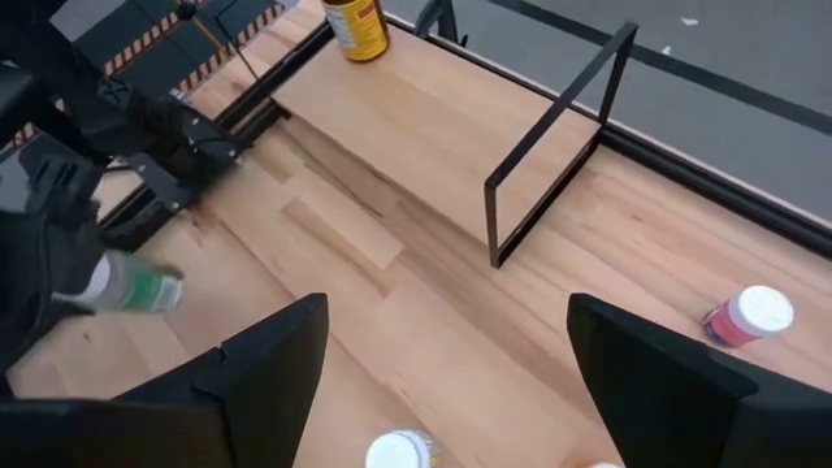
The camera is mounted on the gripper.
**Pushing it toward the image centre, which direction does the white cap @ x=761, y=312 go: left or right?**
Left

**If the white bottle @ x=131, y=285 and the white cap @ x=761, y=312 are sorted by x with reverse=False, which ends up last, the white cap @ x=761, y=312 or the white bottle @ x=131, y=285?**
The white cap

